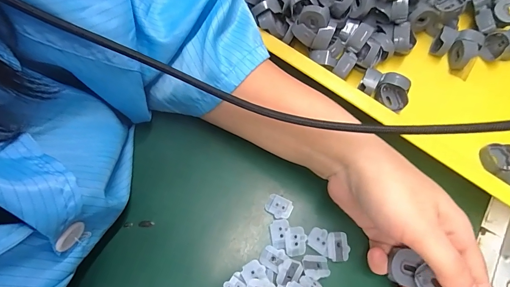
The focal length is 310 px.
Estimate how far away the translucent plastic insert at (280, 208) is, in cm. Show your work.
Endpoints: (267, 202), (291, 214)
True size ≈ 2.2 cm
Apparent size = √((291 - 267)² + (214 - 202)²) = 27 px
Depth = focal length · true size / apparent size = 310 · 2.2 / 27 = 25.3 cm
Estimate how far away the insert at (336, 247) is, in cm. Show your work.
Endpoints: (338, 232), (338, 262)
True size ≈ 2.3 cm
Apparent size = 262 - 232 = 30 px
Depth = focal length · true size / apparent size = 310 · 2.3 / 30 = 23.8 cm
